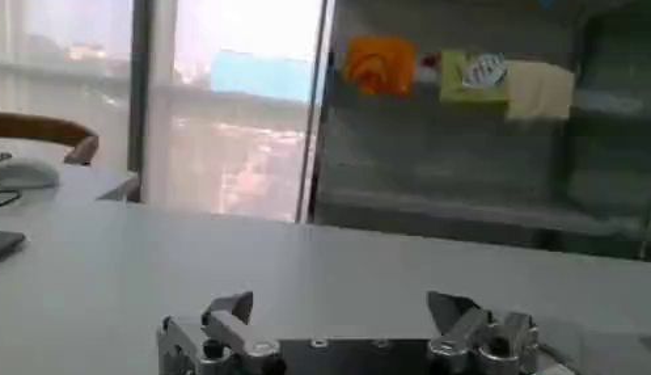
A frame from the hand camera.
> dist the point at x=426, y=125 to the point at x=575, y=143? Give it in m. Number only.
0.54
> Which lies at a shorter distance from the camera: the point at x=220, y=143 or the point at x=646, y=350?
point at x=646, y=350
> The point at x=575, y=143 or the point at x=111, y=310: which one is farther away from the camera?
point at x=575, y=143
> camera to the point at x=426, y=125 distance pls
Give it in m. Number only.
1.58
> what depth is the point at x=528, y=222 at
Give it in m. Number only.
1.26
> Depth of the point at x=181, y=181 from the viewer? Give it in m. Number only.
1.79
